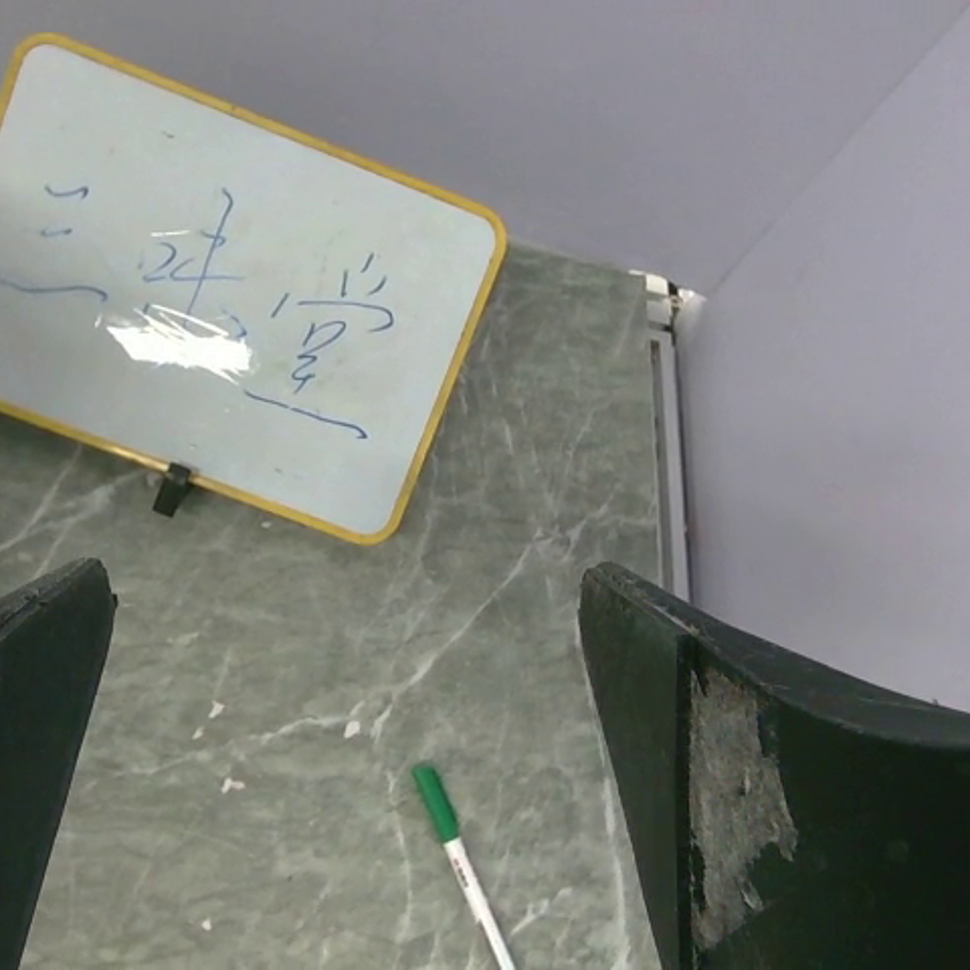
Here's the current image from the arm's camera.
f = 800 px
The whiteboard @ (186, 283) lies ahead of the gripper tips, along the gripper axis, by 298 millimeters.
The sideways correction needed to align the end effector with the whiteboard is 107 millimeters left.
